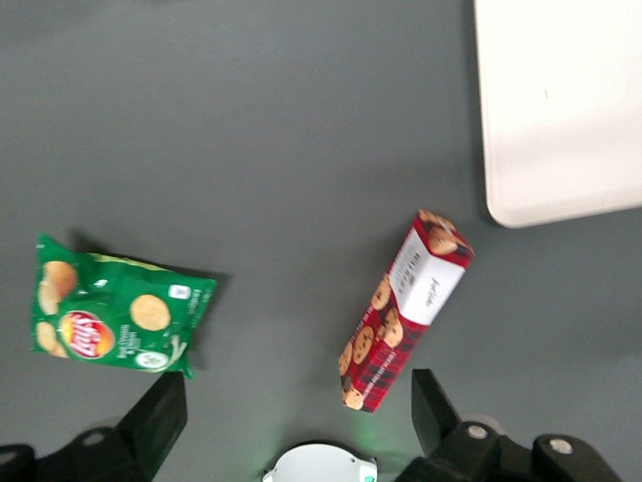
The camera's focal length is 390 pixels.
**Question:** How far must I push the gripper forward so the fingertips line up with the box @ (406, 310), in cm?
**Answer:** 22.5

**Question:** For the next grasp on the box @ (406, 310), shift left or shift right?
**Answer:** right

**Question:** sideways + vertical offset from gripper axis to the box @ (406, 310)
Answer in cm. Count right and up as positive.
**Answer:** [9.7, -5.1]

